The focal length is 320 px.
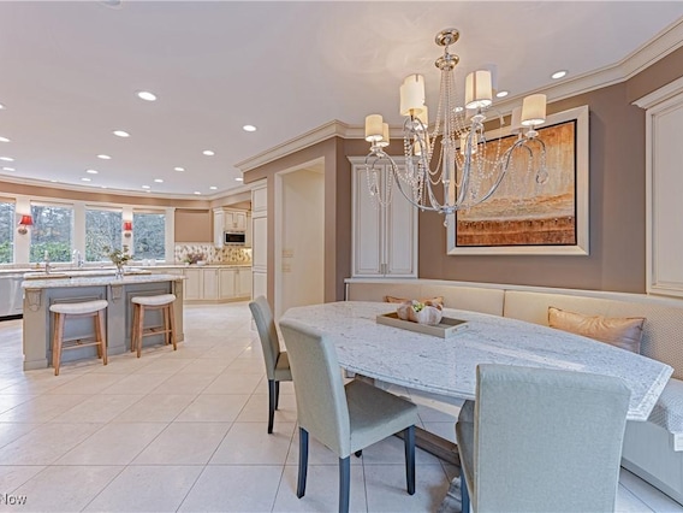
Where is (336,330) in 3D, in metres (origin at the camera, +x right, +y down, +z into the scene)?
(-0.03, 0.45, 1.94)

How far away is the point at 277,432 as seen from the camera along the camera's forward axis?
2.27 m

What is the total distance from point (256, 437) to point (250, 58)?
269cm

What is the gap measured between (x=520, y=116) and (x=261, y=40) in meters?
1.75

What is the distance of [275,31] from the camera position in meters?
2.05

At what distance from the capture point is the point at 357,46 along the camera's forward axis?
217 cm

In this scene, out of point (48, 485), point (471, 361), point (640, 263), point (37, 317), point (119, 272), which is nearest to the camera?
point (471, 361)

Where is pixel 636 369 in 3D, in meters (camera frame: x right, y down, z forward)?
(1.17, 0.45, 1.26)

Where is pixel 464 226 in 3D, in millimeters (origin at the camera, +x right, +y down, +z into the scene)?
(1319, -315, 3404)

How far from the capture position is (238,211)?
8200mm

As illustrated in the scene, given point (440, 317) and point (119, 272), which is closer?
point (440, 317)

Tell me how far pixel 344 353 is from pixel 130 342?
374cm

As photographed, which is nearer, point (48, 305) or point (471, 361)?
point (471, 361)

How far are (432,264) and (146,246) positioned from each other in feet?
23.7

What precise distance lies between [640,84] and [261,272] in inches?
179

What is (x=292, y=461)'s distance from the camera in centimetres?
195

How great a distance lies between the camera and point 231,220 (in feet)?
26.4

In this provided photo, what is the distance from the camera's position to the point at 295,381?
1645 mm

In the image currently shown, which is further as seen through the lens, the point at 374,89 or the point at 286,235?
the point at 286,235

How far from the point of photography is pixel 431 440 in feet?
6.61

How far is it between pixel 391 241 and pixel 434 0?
2.36m

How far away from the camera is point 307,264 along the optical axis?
4887mm

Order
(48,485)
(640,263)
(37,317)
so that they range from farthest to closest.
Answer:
(37,317)
(640,263)
(48,485)
